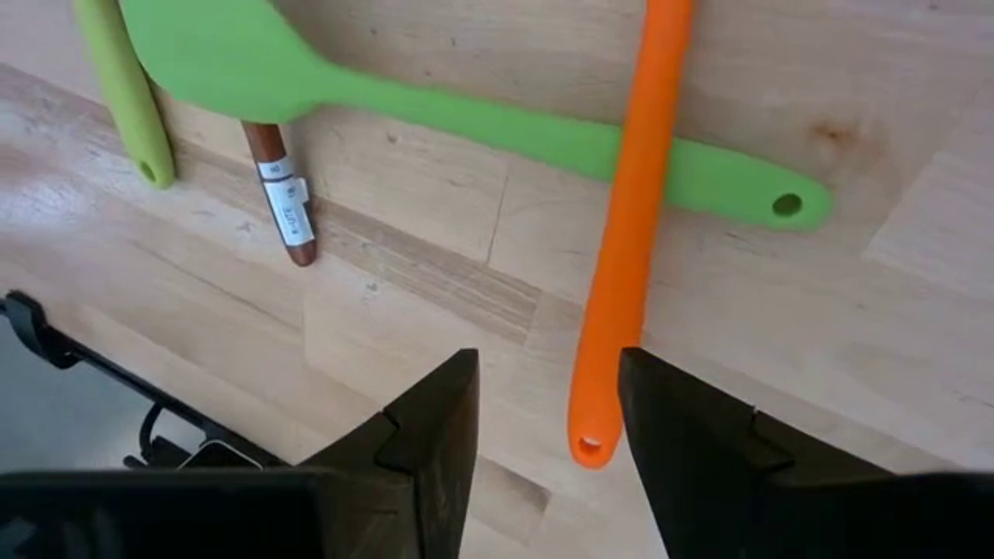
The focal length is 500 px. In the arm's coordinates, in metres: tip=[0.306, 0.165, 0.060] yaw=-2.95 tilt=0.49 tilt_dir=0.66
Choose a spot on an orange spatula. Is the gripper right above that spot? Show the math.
Orange spatula: pixel (625, 233)
Where the gripper would land: (592, 290)
Gap right in the picture: about 0.005 m
Gap up in the picture: about 0.016 m
Picture right, in the arm's axes = (cos(yaw), sin(yaw)) = (cos(-2.95), sin(-2.95)) = (-0.982, -0.190)
Picture up, in the arm's axes = (-sin(yaw), cos(yaw)) = (0.190, -0.982)
Move = gap right * picture right + gap up * picture up = 0.005 * (-0.982, -0.190) + 0.016 * (0.190, -0.982) = (-0.002, -0.017) m
Goal = tip + move = (0.306, 0.165) + (-0.002, -0.017) = (0.304, 0.148) m
Length of the move = sqrt((-0.002)^2 + (-0.017)^2) = 0.017 m
Lined up (within 0.02 m)? 0.017 < 0.02, so yes
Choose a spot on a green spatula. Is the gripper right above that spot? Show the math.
Green spatula: pixel (389, 93)
Where the gripper would land: (592, 290)
Gap right in the picture: about -0.066 m
Gap up in the picture: about 0.042 m
Picture right, in the arm's axes = (cos(yaw), sin(yaw)) = (cos(-2.95), sin(-2.95)) = (-0.982, -0.190)
Picture up, in the arm's axes = (-sin(yaw), cos(yaw)) = (0.190, -0.982)
Move = gap right * picture right + gap up * picture up = -0.066 * (-0.982, -0.190) + 0.042 * (0.190, -0.982) = (0.073, -0.029) m
Goal = tip + move = (0.306, 0.165) + (0.073, -0.029) = (0.379, 0.136) m
Length of the move = sqrt(0.073^2 + (-0.029)^2) = 0.079 m
Lined up (within 0.02 m)? 0.079 >= 0.02, so no
